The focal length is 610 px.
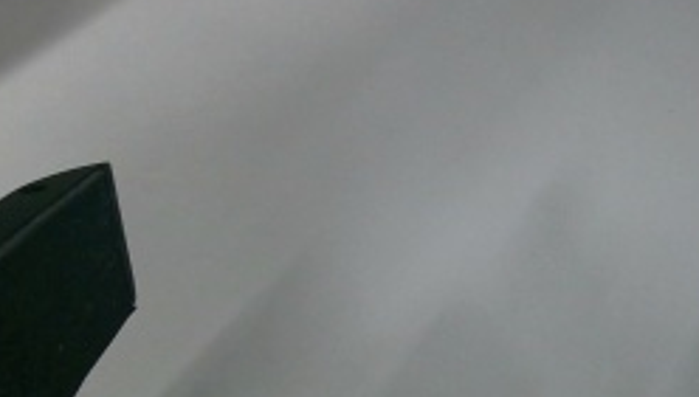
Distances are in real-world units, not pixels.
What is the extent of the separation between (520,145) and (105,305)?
10.7cm

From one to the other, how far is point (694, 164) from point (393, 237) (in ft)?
0.264

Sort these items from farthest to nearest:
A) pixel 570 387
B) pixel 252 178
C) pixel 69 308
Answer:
pixel 252 178 > pixel 570 387 > pixel 69 308

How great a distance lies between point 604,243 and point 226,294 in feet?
0.284

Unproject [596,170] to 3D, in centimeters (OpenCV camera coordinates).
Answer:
(6.1, -0.7, 14.9)

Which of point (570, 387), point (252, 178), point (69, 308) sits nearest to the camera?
point (69, 308)

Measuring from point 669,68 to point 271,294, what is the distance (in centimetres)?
12.5

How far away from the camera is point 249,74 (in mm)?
162

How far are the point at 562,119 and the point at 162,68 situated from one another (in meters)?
0.105

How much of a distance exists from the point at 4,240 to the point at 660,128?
15.0 centimetres

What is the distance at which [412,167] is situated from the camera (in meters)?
0.149

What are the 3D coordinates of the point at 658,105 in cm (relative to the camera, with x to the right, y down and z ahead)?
(8.3, -2.5, 15.9)

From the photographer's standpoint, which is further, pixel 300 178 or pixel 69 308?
pixel 300 178

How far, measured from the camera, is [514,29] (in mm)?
171

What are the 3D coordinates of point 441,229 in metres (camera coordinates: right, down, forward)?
(0.021, 0.007, 0.141)

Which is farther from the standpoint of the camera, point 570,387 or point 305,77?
point 305,77

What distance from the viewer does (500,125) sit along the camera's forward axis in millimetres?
155

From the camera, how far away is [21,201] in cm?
7.4

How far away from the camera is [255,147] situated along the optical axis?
0.151 meters

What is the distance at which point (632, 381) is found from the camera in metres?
0.124

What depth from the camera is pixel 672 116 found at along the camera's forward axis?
6.19 inches

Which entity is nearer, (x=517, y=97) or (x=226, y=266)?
(x=226, y=266)

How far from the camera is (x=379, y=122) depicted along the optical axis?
15.5 cm
